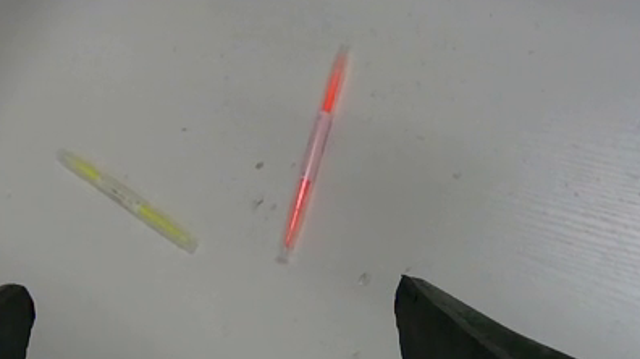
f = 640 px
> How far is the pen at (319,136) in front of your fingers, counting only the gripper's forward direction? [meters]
Roughly 0.230 m
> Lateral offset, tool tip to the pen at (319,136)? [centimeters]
6.3 cm right
